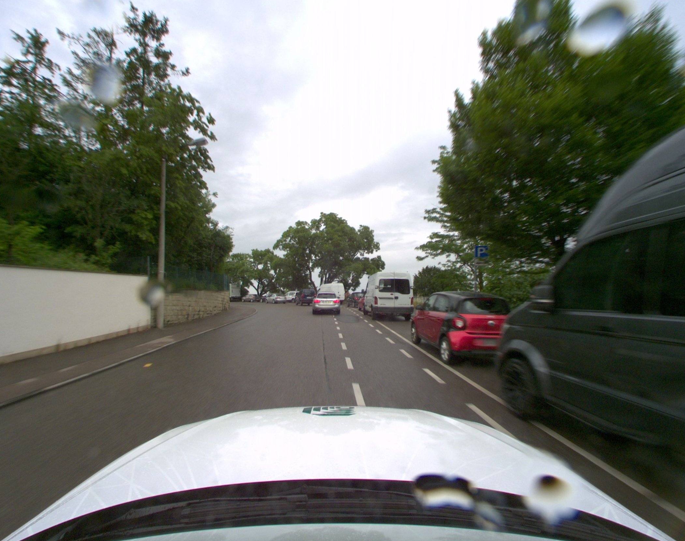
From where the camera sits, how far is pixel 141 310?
497 inches

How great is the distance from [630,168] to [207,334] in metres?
12.0

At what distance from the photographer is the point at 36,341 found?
774 centimetres

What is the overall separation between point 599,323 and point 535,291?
0.83 meters

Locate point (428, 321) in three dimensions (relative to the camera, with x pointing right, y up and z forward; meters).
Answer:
(2.10, -1.27, 7.97)

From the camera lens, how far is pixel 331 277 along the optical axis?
176 ft

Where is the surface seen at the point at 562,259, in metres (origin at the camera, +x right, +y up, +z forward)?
(2.33, 0.11, 3.56)

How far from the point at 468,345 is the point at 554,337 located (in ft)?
10.3

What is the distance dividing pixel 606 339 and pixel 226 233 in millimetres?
22776

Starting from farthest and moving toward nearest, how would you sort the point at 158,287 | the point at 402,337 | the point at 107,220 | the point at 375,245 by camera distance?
the point at 375,245, the point at 158,287, the point at 107,220, the point at 402,337

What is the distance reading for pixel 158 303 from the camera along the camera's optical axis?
13.3 m

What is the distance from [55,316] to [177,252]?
11.2 meters

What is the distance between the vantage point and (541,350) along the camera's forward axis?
12.0 ft

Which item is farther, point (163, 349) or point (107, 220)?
point (107, 220)

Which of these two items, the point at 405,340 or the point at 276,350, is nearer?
the point at 276,350

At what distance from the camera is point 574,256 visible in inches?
137

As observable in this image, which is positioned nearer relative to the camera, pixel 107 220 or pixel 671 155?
pixel 671 155

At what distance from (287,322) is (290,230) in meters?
36.5

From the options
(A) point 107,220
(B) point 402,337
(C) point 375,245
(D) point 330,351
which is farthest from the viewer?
(C) point 375,245

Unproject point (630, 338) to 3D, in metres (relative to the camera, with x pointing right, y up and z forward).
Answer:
(2.32, -0.55, 2.70)

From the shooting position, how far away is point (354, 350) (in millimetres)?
7901

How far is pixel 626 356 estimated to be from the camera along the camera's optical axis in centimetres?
271

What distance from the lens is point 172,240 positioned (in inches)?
622
